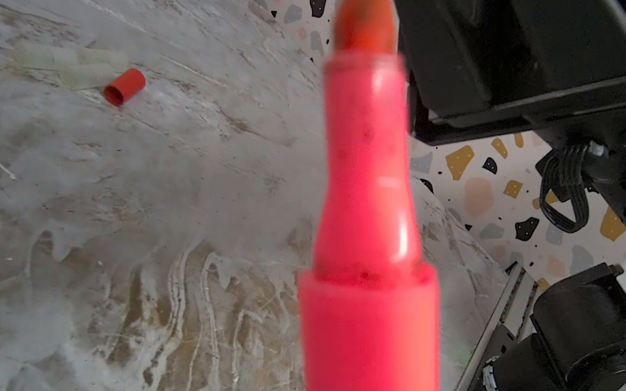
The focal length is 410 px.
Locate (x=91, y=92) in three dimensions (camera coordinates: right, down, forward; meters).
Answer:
(-0.167, -0.070, 0.382)

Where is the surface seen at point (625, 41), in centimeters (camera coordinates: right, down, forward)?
(6.9, -3.2, 8.8)

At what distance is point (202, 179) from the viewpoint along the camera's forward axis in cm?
37.7

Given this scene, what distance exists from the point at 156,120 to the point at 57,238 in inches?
5.99

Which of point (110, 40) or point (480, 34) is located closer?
point (480, 34)

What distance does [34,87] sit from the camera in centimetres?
35.4

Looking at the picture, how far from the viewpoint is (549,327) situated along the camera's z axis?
12.23 inches

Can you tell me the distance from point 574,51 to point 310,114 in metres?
0.495

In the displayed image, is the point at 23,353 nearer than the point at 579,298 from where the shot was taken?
Yes

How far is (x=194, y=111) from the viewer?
17.35 inches

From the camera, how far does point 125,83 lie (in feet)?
1.290

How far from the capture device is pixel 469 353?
0.397 metres

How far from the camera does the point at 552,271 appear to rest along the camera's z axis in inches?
24.29

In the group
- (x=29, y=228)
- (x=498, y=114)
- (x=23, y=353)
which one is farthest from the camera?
(x=29, y=228)

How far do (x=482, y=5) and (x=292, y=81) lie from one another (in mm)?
536

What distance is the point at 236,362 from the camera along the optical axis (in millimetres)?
265

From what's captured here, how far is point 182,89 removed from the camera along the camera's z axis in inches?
17.97

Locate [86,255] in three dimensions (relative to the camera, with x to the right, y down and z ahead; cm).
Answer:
(-13.0, 3.7, 27.2)

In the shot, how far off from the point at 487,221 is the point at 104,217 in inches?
22.07

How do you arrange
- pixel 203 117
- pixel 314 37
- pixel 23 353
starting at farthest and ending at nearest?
pixel 314 37, pixel 203 117, pixel 23 353

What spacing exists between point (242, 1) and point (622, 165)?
25.72 inches

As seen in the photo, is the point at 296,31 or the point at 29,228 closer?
the point at 29,228

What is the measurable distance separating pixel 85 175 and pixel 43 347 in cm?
12.5
